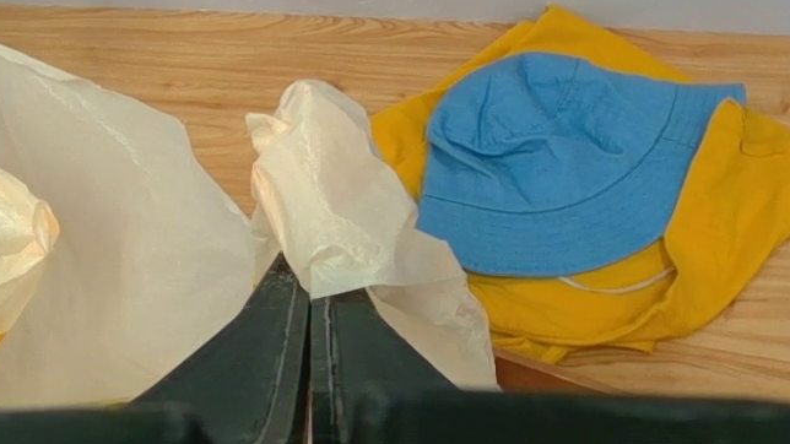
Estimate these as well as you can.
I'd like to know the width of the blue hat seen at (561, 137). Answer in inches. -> Approximately 7.2in
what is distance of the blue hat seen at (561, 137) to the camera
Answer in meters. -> Approximately 0.593m
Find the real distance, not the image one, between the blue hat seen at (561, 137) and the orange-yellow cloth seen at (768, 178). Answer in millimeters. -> Approximately 156mm
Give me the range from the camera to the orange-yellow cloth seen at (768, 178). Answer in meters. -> Approximately 0.586m
